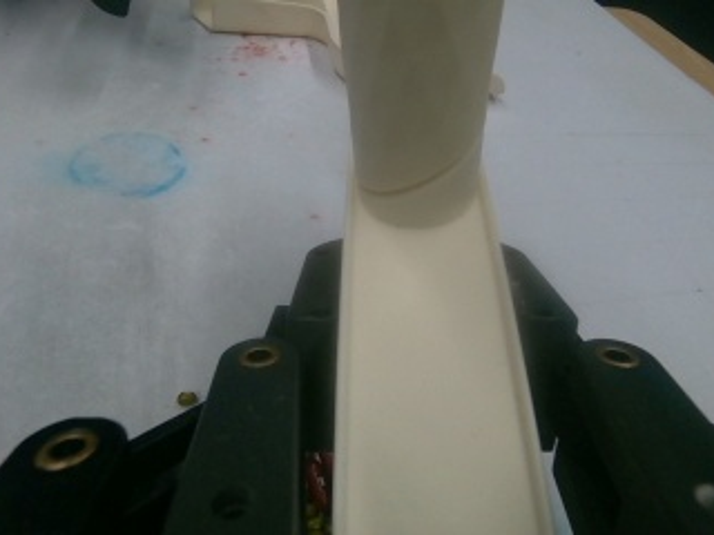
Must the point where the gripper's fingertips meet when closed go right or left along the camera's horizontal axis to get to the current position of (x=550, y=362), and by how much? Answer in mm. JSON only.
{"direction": "right", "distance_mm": 19}

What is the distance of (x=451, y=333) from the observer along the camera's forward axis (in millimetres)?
79

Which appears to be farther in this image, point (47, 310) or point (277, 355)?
point (47, 310)

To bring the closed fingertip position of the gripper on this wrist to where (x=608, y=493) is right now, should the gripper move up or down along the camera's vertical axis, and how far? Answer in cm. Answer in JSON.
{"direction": "down", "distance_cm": 2.1}

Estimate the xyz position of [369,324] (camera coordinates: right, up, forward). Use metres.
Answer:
(0.002, -0.009, 0.081)

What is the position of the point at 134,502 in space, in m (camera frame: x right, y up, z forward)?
(-0.028, -0.029, 0.061)

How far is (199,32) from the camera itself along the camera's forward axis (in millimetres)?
309

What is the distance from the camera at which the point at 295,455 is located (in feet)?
0.179

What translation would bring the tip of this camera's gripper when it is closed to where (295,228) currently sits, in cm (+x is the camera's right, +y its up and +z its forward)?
(-3.7, 2.2, 8.8)

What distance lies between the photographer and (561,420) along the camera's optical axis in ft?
0.238

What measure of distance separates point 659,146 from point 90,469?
33.0cm

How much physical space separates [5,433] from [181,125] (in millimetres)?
156

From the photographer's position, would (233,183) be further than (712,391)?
Yes

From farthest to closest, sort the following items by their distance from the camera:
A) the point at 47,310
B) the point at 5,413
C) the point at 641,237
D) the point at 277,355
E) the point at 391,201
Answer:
the point at 641,237 → the point at 47,310 → the point at 5,413 → the point at 391,201 → the point at 277,355

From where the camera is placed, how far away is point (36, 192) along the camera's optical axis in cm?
19.7

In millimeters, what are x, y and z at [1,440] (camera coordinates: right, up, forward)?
(-95, -46, 132)

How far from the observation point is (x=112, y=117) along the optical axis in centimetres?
23.7

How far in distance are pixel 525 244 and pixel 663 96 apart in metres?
0.221

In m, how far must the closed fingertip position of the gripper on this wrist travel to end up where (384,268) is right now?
0.026

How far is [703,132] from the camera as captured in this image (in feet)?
1.005

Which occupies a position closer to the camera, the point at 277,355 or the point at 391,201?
the point at 277,355

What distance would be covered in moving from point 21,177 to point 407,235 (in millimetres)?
186

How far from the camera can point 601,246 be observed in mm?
218

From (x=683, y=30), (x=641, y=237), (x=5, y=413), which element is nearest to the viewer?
(x=5, y=413)

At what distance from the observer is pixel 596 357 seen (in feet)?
0.229

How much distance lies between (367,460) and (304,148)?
0.637 feet
